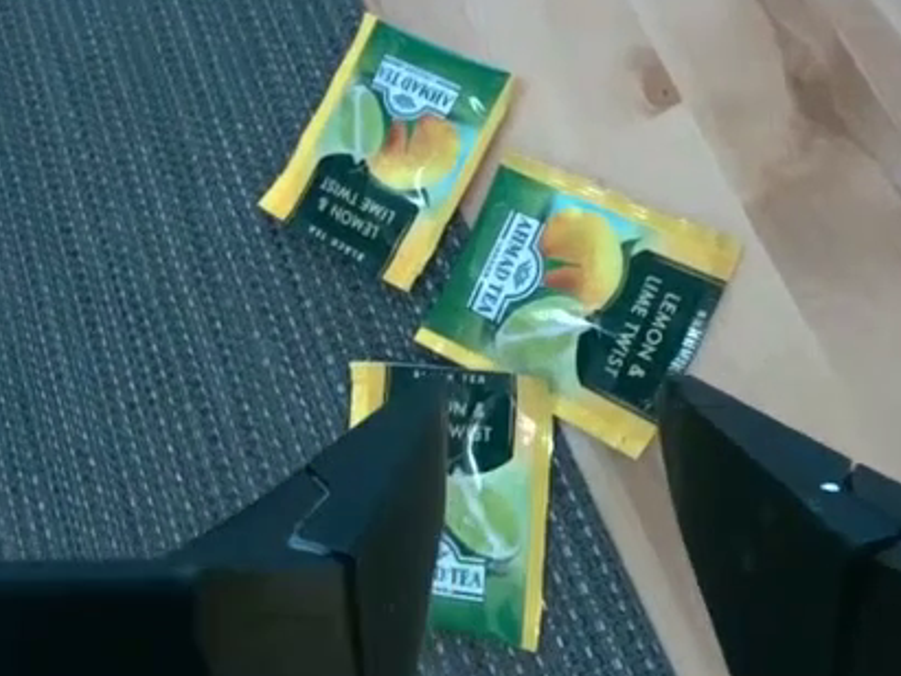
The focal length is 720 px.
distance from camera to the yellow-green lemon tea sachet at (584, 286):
206 mm.
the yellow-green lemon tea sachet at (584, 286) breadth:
74 mm.
